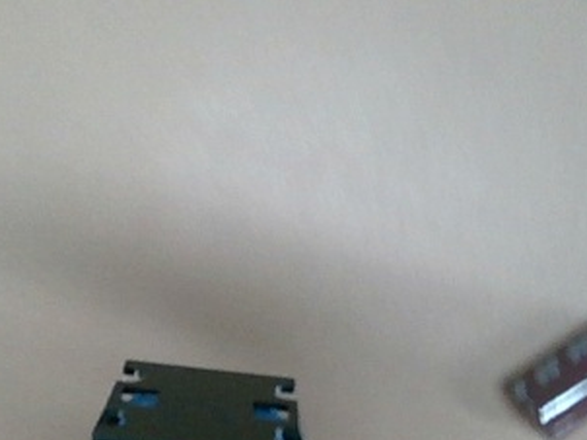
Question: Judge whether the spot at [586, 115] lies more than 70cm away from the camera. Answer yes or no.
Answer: No.

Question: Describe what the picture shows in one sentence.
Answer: A mostly bare, pale surface with a soft shadow across it, a black slotted gripper part at the bottom edge, and a blurry dark reddish-brown object with pale markings in the lower right corner.

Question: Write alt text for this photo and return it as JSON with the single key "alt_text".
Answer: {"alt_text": "Pale plain surface with a black slotted part at the bottom and a dark reddish-brown object at the lower right"}

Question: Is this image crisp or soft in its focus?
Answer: Soft and somewhat blurry

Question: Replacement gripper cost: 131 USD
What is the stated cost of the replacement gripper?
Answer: The replacement gripper costs 131 USD.

